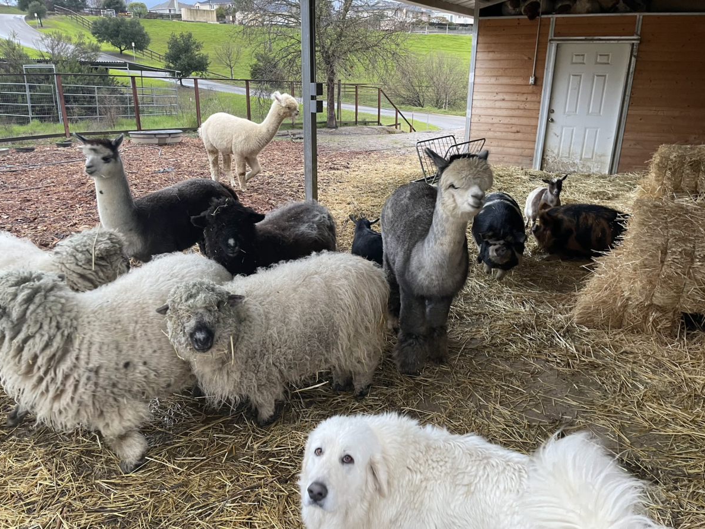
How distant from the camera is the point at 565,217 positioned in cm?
616

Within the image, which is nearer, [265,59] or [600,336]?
[600,336]

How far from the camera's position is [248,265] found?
13.0 ft

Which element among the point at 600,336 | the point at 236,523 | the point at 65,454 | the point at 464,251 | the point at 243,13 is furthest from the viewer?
the point at 243,13

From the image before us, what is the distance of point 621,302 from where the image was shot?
4.29 m

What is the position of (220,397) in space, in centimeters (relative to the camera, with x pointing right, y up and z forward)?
(-90, -91, 297)

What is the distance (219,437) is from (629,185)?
414 inches

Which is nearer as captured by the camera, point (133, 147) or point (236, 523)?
point (236, 523)

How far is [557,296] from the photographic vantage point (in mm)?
5171

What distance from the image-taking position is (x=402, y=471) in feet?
6.55

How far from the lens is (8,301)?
8.58 feet

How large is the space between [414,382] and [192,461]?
1.77 m

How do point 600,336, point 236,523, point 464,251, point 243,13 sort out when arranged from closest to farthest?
point 236,523
point 464,251
point 600,336
point 243,13

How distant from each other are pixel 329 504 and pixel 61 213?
16.9 ft

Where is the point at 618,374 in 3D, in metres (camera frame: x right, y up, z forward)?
(2.27, -0.94, 3.72)

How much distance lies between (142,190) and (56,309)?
3.44 metres

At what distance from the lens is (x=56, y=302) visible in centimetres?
274

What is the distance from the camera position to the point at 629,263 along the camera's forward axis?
415cm

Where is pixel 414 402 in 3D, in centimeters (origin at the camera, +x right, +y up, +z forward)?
(48, -107, 337)

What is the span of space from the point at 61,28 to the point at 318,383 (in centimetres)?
535

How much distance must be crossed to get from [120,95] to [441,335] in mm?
5559

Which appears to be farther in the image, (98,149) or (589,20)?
(589,20)

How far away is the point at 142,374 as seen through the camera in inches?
109
